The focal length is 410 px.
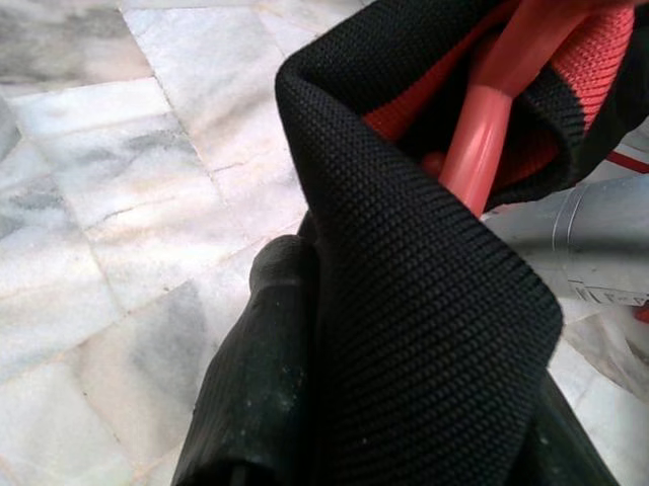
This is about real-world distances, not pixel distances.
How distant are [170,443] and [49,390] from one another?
9.00 inches

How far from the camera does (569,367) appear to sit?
0.990 metres

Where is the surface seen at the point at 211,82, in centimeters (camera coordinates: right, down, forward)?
(-27.2, -38.5, 98.6)

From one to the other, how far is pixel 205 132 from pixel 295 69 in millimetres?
936

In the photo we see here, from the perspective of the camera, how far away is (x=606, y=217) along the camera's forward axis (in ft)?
0.917

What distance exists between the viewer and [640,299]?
280 mm

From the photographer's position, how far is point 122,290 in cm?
78.7

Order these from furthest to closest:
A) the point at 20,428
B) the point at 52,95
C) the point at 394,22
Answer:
the point at 52,95 → the point at 20,428 → the point at 394,22

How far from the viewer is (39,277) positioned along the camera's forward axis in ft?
2.531

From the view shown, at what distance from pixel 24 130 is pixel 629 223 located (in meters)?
1.063

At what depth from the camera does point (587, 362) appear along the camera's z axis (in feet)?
3.295

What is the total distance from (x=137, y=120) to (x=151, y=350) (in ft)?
1.673

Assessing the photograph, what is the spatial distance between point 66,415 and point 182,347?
8.32 inches

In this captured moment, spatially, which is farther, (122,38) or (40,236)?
(122,38)

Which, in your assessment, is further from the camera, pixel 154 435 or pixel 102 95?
pixel 102 95

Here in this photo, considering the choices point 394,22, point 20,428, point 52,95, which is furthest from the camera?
point 52,95

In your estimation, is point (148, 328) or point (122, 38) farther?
point (122, 38)

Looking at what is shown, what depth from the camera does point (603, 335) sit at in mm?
1042

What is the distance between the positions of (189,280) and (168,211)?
159 mm

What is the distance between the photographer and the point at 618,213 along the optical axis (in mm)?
275

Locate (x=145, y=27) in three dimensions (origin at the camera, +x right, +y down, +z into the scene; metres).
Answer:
(-0.445, -0.534, 1.016)

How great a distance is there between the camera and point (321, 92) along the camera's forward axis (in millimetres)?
66

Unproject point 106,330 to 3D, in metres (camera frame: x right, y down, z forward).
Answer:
(-0.403, 0.164, 0.758)
